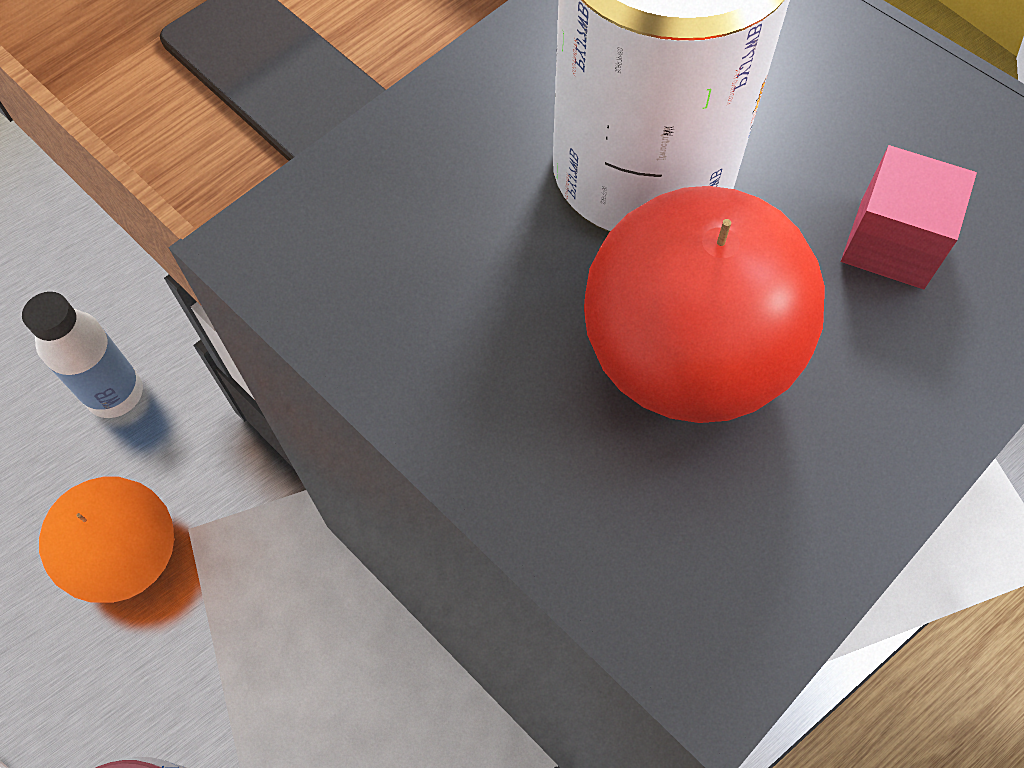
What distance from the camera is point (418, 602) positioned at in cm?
58.3

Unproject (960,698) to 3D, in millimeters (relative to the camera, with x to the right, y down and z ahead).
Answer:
(701, 491, 1531)

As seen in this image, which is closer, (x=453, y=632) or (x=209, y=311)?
(x=209, y=311)

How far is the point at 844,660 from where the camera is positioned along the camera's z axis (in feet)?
2.13

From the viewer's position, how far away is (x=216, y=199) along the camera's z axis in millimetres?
534

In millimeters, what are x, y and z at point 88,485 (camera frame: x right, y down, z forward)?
(-276, 66, 638)

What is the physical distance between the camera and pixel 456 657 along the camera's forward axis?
2.090ft

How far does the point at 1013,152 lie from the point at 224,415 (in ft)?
1.81

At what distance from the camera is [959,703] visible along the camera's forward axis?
1.53m

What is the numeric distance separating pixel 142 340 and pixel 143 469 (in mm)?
110

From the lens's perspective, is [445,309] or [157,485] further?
[157,485]

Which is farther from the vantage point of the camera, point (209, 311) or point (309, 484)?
point (309, 484)

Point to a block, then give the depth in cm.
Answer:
(909,217), 34.9 cm

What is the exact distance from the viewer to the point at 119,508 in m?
0.63

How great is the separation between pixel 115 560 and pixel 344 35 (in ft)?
1.17

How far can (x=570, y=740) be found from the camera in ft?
1.61

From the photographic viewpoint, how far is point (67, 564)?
615 millimetres

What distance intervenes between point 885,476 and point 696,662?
0.10 metres
